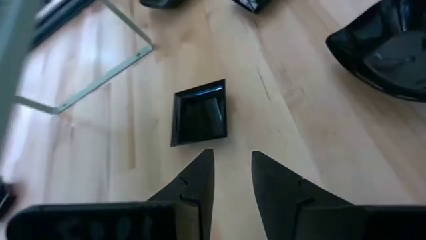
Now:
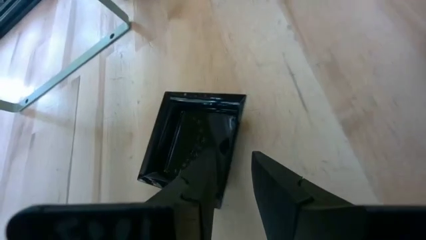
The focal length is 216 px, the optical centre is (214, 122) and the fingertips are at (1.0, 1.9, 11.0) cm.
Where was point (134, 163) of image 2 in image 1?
[161, 140]
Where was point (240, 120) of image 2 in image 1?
[225, 100]
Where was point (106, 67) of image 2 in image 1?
[133, 79]
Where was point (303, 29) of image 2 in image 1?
[269, 52]
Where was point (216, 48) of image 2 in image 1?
[215, 62]
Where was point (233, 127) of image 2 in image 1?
[222, 106]
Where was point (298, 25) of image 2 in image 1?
[266, 50]
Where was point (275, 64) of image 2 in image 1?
[251, 70]
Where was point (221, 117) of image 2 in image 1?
[213, 100]
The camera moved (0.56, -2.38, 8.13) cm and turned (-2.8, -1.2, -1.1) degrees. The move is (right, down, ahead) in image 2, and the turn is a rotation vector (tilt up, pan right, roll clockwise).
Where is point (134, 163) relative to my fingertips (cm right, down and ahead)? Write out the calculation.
Same point in image 1: (161, 140)
Lens distortion: small
With the camera's turn undone = (161, 140) rotated by (2.8, 1.2, 1.1) degrees = (166, 128)
Parallax in y = 128 − 163 = -35 px
Pixels from centre = 128 − 122 = 6 px
Depth = (focal length × move down − pixels from centre × move ahead) / parallax = (216 × (-2.38) − 6 × 8.13) / (-35) = (-514.08 − 48.78) / (-35) = -562.86 / (-35) = 16.1 cm
Right of the camera = (x − centre x) × depth / focal length = (134 − 214) × 16.1 / 216 = -6.0 cm
Down from the camera = (y − centre y) × depth / focal length = (163 − 122) × 16.1 / 216 = 3.1 cm
From the fingertips = (right, down, depth) − fingertips = (-6.0, 3.1, 16.1) − (1.0, 1.9, 11.0) = (-7.0, 1.2, 5.1) cm
If I closed now, would that point be between the fingertips? no
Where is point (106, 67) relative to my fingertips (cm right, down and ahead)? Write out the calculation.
Same point in image 1: (133, 79)
Lens distortion: small
With the camera's turn undone = (133, 79) rotated by (2.8, 1.2, 1.1) degrees = (138, 67)
Parallax in x = 138 − 106 = 32 px
Pixels from centre = 138 − 214 = -76 px
Depth = (focal length × move right − pixels from centre × move ahead) / parallax = (216 × 0.56 − (-76) × 8.13) / 32 = (120.96 − (-617.88)) / 32 = 738.84 / 32 = 23.1 cm
Right of the camera ≈ -11.7 cm
Down from the camera ≈ -5.9 cm
From the fingertips = (right, down, depth) − fingertips = (-11.7, -5.9, 23.1) − (1.0, 1.9, 11.0) = (-12.7, -7.8, 12.1) cm
If I closed now, would that point be between the fingertips? no
